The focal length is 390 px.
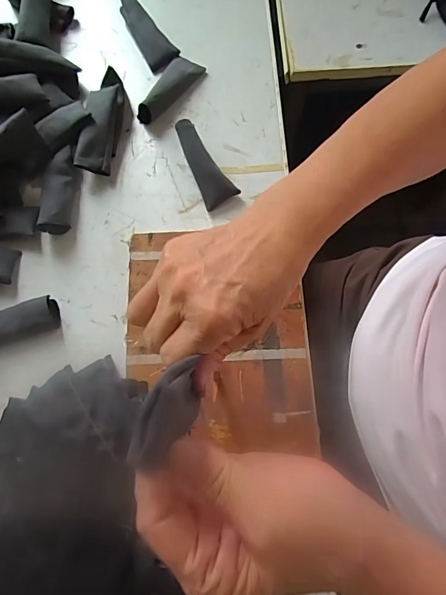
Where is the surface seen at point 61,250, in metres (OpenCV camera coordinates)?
(-0.183, -0.057, 0.429)

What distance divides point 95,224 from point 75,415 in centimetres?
20.4

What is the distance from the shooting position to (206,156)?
41.9 centimetres

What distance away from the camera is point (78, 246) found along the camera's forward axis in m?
0.430

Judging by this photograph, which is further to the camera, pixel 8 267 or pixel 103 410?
pixel 8 267

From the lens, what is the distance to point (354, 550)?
181 millimetres

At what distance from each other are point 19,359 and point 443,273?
1.358ft

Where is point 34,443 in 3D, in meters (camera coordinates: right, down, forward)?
(-0.175, 0.130, 0.371)

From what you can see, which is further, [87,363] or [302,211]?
[87,363]

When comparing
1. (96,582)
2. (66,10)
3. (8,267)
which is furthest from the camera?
(66,10)

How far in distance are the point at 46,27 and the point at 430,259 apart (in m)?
0.551

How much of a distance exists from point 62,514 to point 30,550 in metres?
0.040

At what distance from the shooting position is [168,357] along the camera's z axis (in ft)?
0.695

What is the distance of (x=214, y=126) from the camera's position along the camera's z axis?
0.459 meters

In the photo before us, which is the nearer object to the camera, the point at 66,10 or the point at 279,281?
the point at 279,281

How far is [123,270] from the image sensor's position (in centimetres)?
42.3

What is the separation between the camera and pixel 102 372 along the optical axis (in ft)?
1.262

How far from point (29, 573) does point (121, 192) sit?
37.0cm

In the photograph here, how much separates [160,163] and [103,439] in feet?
0.995

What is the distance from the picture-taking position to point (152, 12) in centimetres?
48.2

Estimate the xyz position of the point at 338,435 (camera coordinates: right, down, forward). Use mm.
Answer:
(178, 206, 625)

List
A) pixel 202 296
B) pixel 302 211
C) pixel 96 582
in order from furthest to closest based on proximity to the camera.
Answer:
pixel 96 582
pixel 302 211
pixel 202 296

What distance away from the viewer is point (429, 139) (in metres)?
0.245
